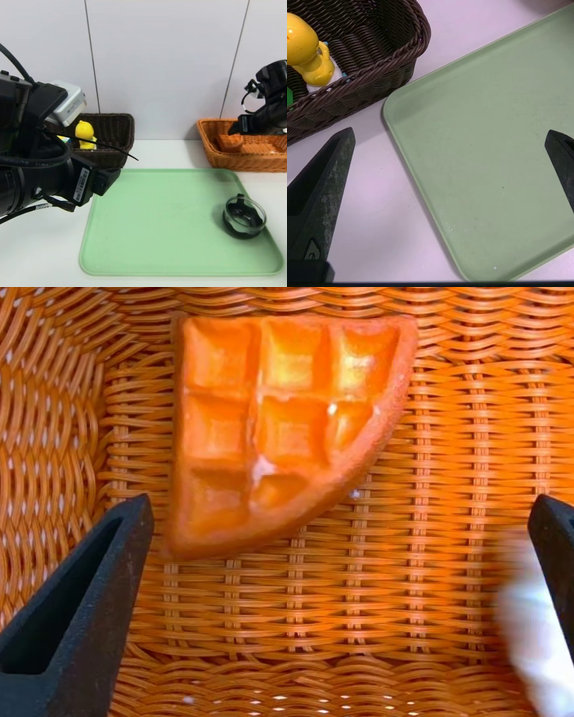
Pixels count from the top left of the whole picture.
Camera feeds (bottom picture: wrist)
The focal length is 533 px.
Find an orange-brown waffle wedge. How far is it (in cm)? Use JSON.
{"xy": [276, 427], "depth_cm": 17.0}
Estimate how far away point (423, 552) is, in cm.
20.3
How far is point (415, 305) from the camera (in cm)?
18.0
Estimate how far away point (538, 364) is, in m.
0.20
